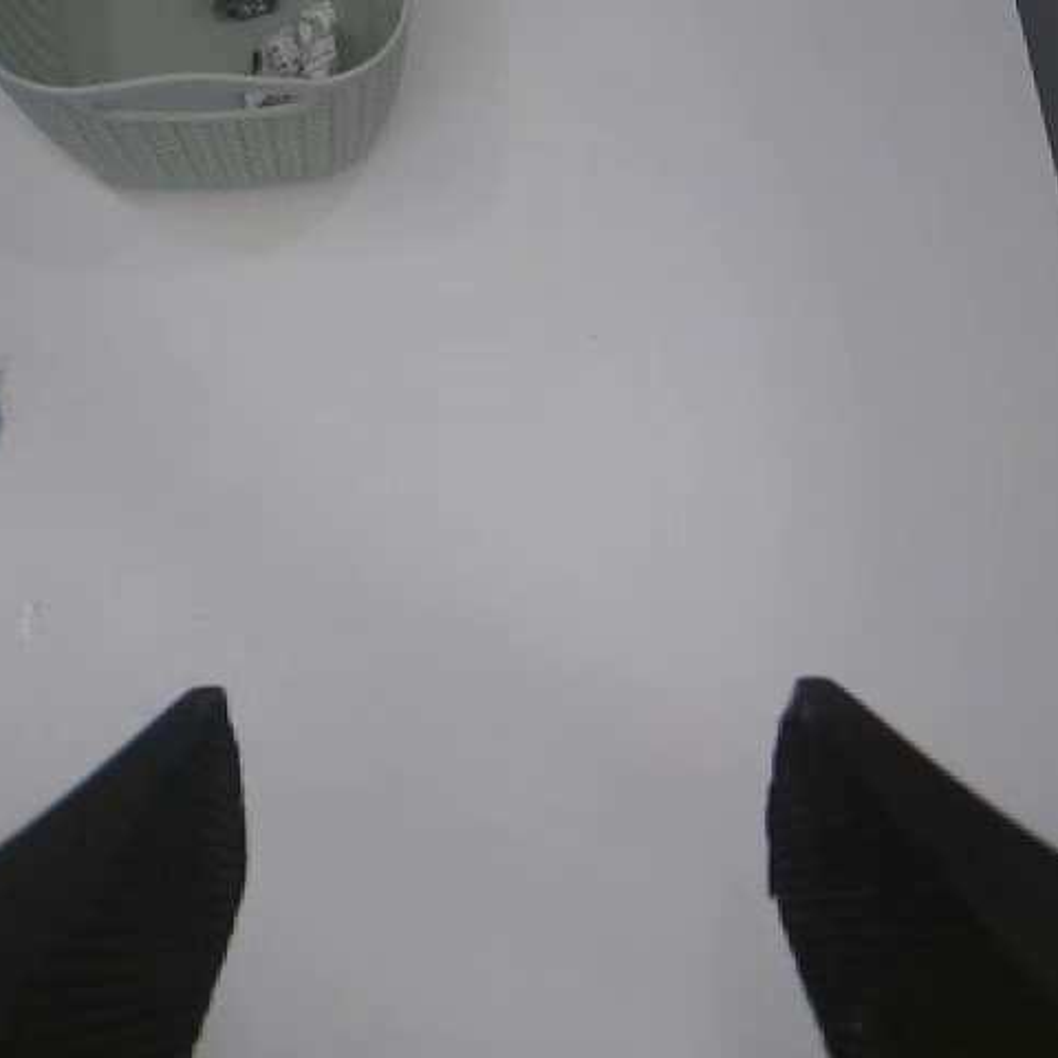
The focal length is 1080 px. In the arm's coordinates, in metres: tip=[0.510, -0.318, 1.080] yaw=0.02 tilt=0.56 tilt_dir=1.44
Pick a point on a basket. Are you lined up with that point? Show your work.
Basket: pixel (128, 82)
Where the gripper would land: (419, 652)
Error right in the image ≈ -0.095 m
Error up in the image ≈ 0.185 m
Image right, in the arm's axes = (cos(yaw), sin(yaw)) = (cos(0.02), sin(0.02)) = (1.000, 0.020)
Image up, in the arm's axes = (-sin(yaw), cos(yaw)) = (-0.020, 1.000)
Move = error right · image right + error up · image up = -0.095 · (1.000, 0.020) + 0.185 · (-0.020, 1.000) = (-0.099, 0.183) m
Goal = tip + move = (0.510, -0.318) + (-0.099, 0.183) = (0.411, -0.135) m
Distance to move = √((-0.099)² + 0.183²) = 0.208 m
Lined up (within 0.02 m)? 0.208 ≥ 0.02, so no
